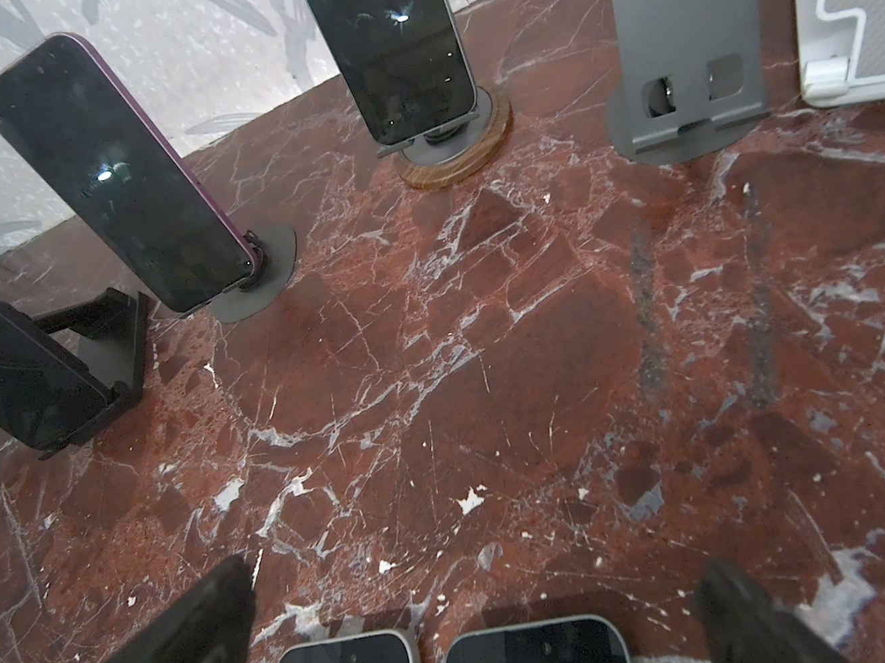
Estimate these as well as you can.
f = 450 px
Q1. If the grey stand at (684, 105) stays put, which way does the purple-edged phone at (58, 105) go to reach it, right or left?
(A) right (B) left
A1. (A)

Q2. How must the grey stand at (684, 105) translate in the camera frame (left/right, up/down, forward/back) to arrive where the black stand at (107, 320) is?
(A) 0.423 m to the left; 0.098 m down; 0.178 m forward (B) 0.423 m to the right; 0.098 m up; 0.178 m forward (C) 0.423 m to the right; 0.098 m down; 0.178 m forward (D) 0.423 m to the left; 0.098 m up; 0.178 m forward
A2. (A)

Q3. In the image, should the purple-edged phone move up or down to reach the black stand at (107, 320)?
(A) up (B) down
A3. (B)

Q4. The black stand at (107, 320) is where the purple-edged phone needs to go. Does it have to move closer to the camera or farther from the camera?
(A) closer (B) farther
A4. (B)

